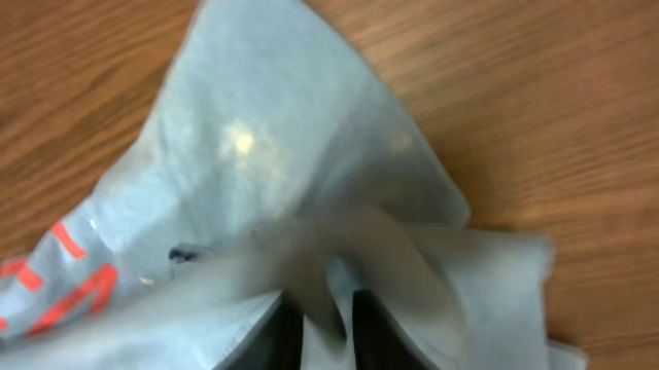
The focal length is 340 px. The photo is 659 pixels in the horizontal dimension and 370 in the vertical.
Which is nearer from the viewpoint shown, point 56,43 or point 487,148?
point 487,148

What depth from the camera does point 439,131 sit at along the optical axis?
146 millimetres

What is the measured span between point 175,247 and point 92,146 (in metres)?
0.072

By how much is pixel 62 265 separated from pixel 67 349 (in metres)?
0.049

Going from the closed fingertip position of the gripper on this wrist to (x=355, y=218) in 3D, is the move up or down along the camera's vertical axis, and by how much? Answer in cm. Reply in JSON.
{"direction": "up", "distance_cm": 1.9}

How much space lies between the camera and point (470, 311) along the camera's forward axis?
147mm

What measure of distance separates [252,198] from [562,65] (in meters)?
0.146

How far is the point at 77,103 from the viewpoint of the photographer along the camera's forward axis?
17.5 centimetres

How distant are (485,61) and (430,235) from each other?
78mm

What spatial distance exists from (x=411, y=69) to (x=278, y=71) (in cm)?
5.9

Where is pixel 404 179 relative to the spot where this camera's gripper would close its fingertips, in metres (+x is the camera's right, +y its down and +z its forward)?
(0.035, -0.037, 0.056)

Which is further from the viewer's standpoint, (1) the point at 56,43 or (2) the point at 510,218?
(1) the point at 56,43

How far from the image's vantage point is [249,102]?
156 mm

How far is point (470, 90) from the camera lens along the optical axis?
5.59 inches

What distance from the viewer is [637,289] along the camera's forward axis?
0.463ft

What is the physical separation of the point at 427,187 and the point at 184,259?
12.4 centimetres

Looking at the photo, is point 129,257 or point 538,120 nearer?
point 538,120

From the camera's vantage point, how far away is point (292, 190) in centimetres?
15.8

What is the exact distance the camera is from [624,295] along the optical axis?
14.2 centimetres

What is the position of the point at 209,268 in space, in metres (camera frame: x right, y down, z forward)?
(-0.059, 0.043, 0.167)

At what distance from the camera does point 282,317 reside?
7.3cm

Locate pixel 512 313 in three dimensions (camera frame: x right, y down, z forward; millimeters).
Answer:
(82, 58, 147)

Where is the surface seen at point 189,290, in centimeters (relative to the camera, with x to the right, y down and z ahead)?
(-6.9, 5.4, 16.8)

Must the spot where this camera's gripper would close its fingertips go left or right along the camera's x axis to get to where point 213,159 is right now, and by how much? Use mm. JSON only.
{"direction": "left", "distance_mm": 54}

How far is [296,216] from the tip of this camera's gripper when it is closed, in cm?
6.9
